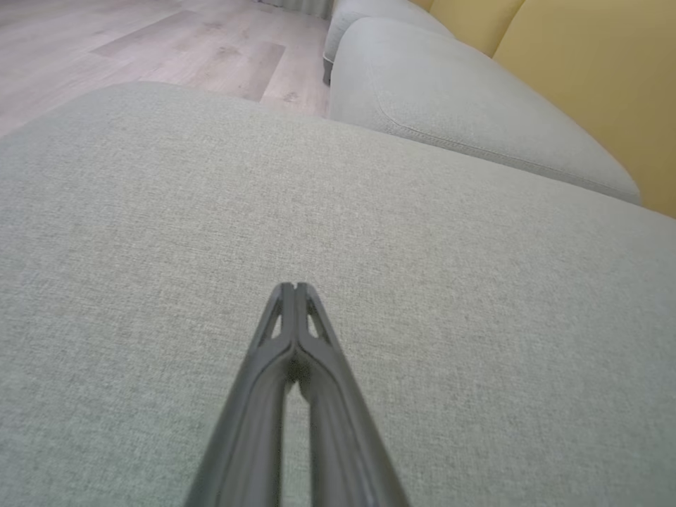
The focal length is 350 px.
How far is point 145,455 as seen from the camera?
0.399 feet

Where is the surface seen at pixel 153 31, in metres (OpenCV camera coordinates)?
(-0.939, -1.145, 1.670)

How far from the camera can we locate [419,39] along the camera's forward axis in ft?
3.60

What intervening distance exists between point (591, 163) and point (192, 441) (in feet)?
2.58

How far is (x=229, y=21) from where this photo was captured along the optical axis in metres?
2.20

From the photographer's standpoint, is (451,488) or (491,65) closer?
(451,488)

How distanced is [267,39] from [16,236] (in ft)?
7.70

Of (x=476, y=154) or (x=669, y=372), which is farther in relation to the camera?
(x=476, y=154)

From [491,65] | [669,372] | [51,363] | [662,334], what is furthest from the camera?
[491,65]

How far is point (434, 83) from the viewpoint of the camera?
730 mm

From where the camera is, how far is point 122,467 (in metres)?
0.12

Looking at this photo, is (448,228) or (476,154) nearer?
(448,228)

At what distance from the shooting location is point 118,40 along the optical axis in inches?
57.14

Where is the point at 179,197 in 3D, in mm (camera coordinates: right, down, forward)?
(-108, -39, 225)

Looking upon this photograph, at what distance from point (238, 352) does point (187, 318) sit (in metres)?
0.03

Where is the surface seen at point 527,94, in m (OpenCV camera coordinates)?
(0.471, -0.399, 0.924)

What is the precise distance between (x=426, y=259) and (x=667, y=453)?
16.8 centimetres

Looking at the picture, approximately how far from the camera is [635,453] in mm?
188

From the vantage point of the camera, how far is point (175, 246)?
193 mm

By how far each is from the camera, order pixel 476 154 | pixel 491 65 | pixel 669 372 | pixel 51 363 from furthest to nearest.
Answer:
pixel 491 65 > pixel 476 154 > pixel 669 372 > pixel 51 363

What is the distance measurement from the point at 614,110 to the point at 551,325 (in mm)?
893

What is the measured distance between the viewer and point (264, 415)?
2.47 inches

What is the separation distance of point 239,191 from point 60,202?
0.378ft
